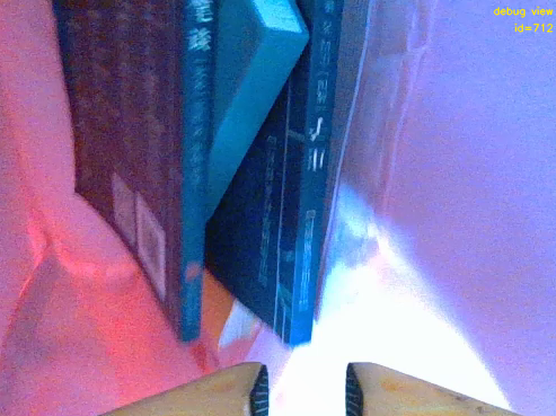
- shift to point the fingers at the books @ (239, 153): left: 2.1 cm, up: 2.9 cm
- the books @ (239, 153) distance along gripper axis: 6.8 cm
